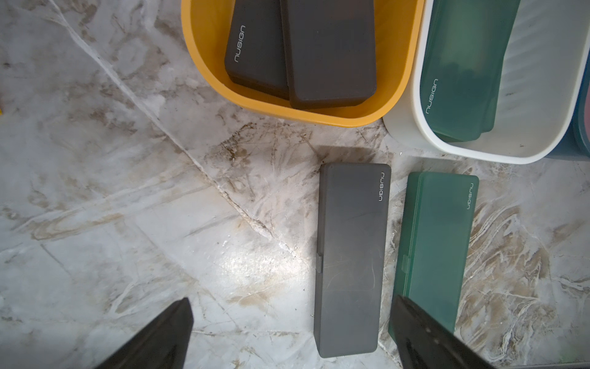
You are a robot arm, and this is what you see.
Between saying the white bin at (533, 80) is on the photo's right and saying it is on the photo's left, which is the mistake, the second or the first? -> The second.
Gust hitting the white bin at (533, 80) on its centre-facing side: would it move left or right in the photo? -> Right.
